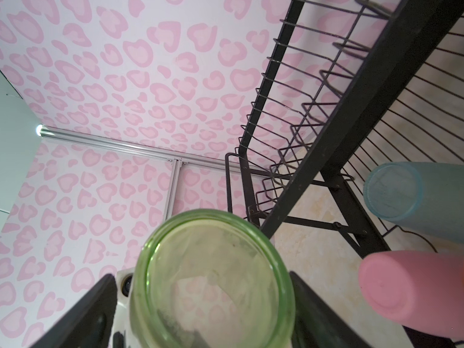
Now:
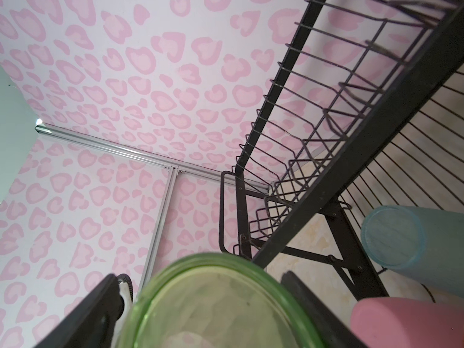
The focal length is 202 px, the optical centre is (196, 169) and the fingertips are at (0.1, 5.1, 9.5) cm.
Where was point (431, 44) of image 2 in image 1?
out of view
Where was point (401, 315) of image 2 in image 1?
[405, 262]
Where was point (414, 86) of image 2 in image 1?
[401, 33]
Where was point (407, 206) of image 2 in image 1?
[405, 161]
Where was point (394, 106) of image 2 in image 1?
[385, 54]
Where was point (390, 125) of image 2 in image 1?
[382, 74]
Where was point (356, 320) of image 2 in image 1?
[363, 275]
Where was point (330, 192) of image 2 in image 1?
[331, 148]
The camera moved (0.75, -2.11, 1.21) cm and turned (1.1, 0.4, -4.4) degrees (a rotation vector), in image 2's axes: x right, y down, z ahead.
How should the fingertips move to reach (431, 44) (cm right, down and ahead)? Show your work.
In image 1: out of view, so can't triangulate
Depth ≈ 9.7 cm
Right of the camera ≈ 11.3 cm
Down from the camera ≈ -5.6 cm
From the fingertips = (right, down, depth) - fingertips = (11.3, -5.6, 9.7) - (0.1, 5.1, 9.5) = (11.2, -10.7, 0.2) cm
Between the fingers? no
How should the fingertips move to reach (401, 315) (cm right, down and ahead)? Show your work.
In image 1: (405, 262)
Lens distortion: small, but non-square pixels can throw off triangulation
Depth ≈ 18.9 cm
Right of the camera ≈ 19.3 cm
Down from the camera ≈ 12.7 cm
From the fingertips = (right, down, depth) - fingertips = (19.3, 12.7, 18.9) - (0.1, 5.1, 9.5) = (19.2, 7.6, 9.4) cm
Between the fingers? no
